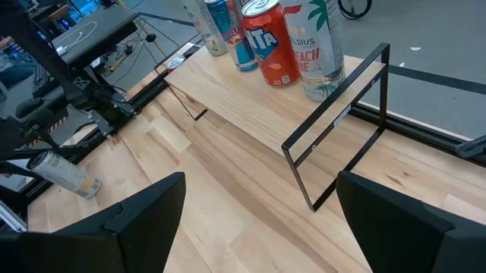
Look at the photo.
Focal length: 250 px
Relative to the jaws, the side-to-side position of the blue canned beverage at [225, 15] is 3.5 centimeters left.
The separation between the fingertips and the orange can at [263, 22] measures 25.8 centimeters.
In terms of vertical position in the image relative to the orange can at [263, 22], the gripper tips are further down.
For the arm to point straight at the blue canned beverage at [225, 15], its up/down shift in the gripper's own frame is 9.9 centimeters up.
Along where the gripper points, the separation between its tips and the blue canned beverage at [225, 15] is 32.1 centimeters.
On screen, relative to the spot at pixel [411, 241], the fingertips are higher.
